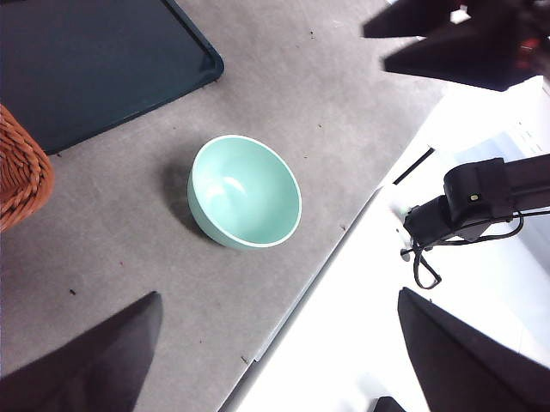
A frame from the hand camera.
Which is farther out, the spot at (449, 294) or the spot at (330, 375)? Tell me briefly.
It would be the spot at (449, 294).
What's the camera depth reading for the spot at (39, 237)? Tell me briefly.
The camera is 309 mm from the spot at (39, 237).
What's the distance to the spot at (13, 172) from the camera position? Tell me briefly.
I'd estimate 276 mm.
Measured from the camera, is the spot at (274, 150) farther than the spot at (194, 245)? Return a boolean.
True
How far back from the lens is the spot at (124, 16)? Tell me briefly.
Around 446 mm.
